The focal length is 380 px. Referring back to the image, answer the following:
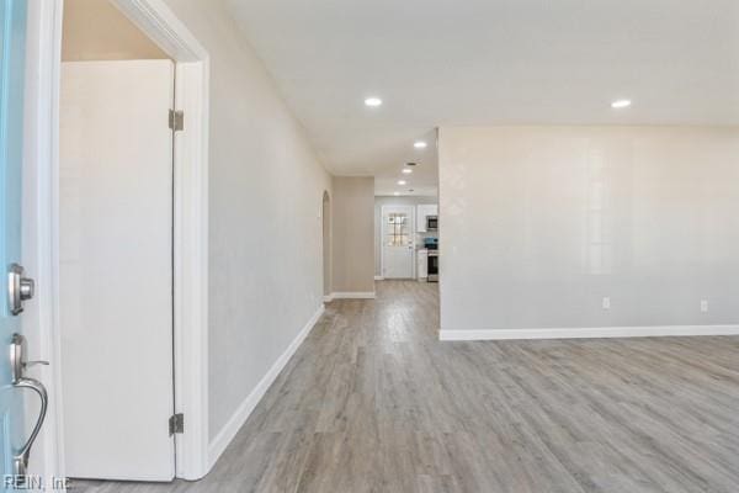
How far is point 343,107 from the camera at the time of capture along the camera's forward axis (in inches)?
152

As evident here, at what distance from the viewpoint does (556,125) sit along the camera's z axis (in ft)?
15.0

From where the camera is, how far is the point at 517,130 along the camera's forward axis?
15.1 feet

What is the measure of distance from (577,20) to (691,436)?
2615mm

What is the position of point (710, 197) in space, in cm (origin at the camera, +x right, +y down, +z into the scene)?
(420, -60, 471)

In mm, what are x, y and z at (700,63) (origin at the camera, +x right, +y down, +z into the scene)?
(2586, -1430, 2986)

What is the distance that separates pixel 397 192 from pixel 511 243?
6.19 meters

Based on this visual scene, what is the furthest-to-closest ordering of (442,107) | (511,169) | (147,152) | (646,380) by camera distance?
1. (511,169)
2. (442,107)
3. (646,380)
4. (147,152)

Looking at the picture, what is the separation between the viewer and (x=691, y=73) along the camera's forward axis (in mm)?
3168

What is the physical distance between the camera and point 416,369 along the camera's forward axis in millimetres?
3551

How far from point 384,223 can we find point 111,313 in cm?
946

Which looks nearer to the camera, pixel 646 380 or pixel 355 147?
pixel 646 380

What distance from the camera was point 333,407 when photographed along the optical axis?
8.93ft

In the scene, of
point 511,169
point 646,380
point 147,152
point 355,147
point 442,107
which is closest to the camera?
point 147,152

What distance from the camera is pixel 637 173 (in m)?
4.65

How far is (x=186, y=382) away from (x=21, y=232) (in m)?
1.23

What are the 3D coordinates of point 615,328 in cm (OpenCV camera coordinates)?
(300, 100, 466)

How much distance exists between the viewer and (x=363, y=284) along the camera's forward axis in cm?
793

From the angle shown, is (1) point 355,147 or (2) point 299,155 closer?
(2) point 299,155

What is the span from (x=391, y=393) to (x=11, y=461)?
2.47 metres

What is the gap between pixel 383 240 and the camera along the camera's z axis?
434 inches

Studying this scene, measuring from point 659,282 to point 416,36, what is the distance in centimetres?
432
